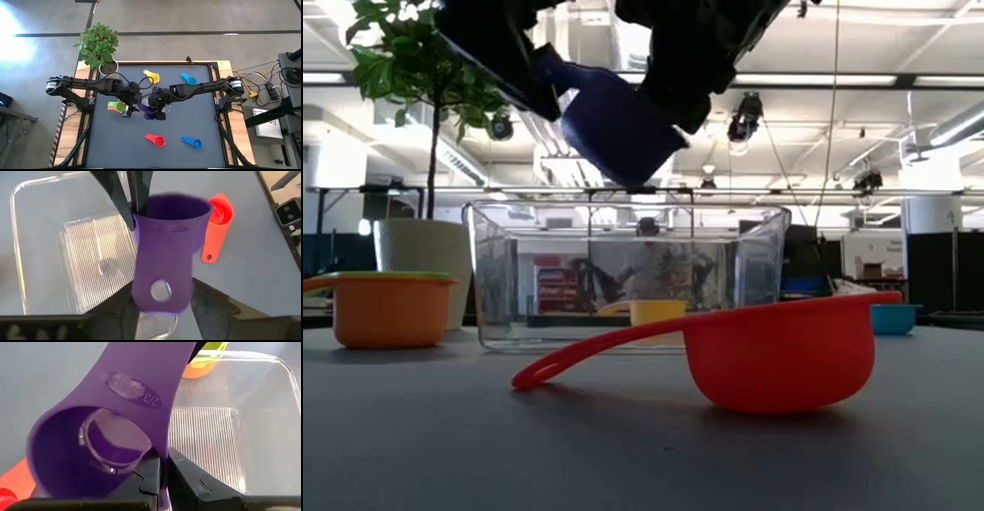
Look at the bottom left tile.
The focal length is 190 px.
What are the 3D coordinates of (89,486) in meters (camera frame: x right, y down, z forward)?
(-0.037, 0.037, 0.118)

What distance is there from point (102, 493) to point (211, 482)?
0.074 m

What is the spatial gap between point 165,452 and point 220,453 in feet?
0.618

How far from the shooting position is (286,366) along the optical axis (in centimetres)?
18.8

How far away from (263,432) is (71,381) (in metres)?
0.291

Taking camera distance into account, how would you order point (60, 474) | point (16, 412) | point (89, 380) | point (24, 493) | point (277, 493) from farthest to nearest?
point (16, 412) → point (277, 493) → point (24, 493) → point (60, 474) → point (89, 380)

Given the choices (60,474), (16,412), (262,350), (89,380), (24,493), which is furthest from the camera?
(262,350)

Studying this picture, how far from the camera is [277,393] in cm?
20.7

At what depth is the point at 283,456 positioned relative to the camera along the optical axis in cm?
26.1

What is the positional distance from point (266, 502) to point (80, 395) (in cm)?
8.1

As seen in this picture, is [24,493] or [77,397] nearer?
[77,397]

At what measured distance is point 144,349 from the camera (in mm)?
85

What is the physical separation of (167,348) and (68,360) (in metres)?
0.270

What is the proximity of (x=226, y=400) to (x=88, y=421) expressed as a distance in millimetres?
215

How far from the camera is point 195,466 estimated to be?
81mm

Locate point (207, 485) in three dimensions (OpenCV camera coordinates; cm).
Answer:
(1.9, 2.0, 6.5)

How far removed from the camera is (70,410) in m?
0.102

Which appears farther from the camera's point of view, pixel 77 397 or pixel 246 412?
pixel 246 412

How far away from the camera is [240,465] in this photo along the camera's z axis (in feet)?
0.840

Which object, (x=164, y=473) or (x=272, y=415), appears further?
(x=272, y=415)

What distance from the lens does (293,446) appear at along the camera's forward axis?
19.1 centimetres

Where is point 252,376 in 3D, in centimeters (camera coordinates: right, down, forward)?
(11.5, -5.7, 21.9)

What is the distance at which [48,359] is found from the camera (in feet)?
1.007
